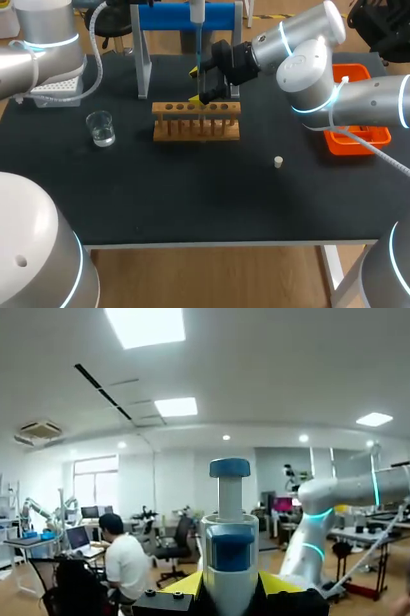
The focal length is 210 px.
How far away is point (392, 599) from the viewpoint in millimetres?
1220

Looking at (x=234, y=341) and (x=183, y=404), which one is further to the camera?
(x=183, y=404)

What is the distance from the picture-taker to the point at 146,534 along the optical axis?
2340 mm

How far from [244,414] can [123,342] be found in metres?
2.533

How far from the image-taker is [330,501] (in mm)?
524

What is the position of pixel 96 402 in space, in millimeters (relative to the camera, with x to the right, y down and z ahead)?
(-1577, -904, 2722)

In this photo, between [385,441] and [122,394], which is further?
[385,441]

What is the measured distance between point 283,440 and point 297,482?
277.2cm

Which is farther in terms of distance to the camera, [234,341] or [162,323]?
[234,341]

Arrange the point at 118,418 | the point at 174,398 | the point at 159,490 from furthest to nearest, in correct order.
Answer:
the point at 159,490, the point at 118,418, the point at 174,398

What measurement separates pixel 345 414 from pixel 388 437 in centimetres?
238.4

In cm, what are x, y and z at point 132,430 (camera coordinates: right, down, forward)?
(-139.7, -63.3, 391.5)

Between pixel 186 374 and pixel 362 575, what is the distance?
362.9 cm

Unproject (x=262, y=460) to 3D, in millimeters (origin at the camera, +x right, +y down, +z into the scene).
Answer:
(1520, -56, 5512)

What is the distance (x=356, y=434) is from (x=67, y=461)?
786.5 centimetres

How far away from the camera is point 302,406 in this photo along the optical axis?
3207mm

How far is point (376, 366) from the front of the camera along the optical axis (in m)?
1.703

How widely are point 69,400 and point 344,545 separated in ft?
17.375

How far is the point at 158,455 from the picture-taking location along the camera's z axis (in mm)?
5463

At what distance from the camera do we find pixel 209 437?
4610 millimetres

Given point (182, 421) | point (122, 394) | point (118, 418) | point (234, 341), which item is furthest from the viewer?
point (182, 421)

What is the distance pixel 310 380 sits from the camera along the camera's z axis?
2.382 meters

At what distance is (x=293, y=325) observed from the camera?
1482 mm
